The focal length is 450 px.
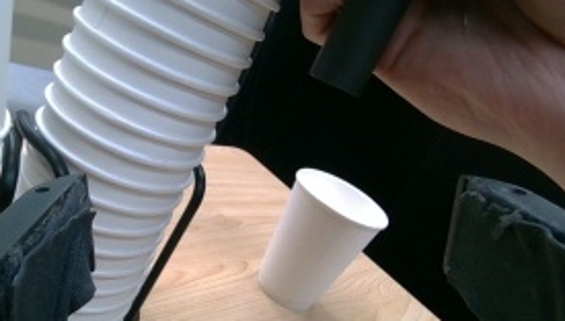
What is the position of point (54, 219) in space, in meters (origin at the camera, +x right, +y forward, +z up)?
(-0.043, 0.078, -0.011)

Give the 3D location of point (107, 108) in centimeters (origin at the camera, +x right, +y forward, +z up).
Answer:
(-7.7, 19.1, 2.3)

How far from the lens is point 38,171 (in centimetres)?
20.1

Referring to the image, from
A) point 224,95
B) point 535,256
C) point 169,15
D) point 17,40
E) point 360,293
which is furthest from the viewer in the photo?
point 17,40

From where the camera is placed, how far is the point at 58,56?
5.097 ft

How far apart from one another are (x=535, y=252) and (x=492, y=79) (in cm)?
11.7

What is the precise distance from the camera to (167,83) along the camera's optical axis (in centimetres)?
19.3

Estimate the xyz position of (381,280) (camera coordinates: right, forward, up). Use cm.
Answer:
(11.7, 55.0, -14.6)

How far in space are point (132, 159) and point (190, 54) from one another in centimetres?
5.3

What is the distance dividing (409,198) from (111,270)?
114.8 cm

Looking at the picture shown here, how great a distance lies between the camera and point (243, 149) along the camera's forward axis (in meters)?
1.694

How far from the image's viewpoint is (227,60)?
0.669 ft

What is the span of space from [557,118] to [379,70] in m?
0.067

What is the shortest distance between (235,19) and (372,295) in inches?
15.58

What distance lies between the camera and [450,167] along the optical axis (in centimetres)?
121.7

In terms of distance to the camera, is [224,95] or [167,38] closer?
[167,38]

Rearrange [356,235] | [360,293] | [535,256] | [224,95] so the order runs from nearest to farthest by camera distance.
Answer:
[535,256], [224,95], [356,235], [360,293]

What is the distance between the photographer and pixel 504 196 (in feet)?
0.299

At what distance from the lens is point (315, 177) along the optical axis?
1.401 ft

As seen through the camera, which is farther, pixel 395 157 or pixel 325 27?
pixel 395 157

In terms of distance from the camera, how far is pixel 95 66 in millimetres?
190

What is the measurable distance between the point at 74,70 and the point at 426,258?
119.2 centimetres

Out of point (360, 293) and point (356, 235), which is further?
point (360, 293)
